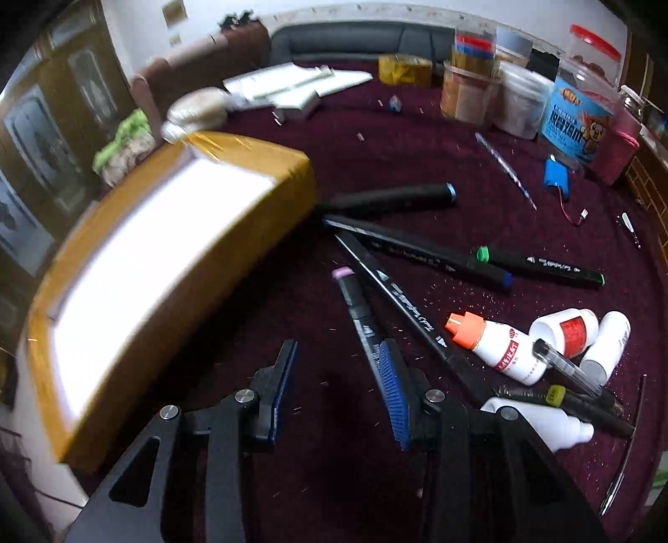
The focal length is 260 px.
maroon counter in view = yes
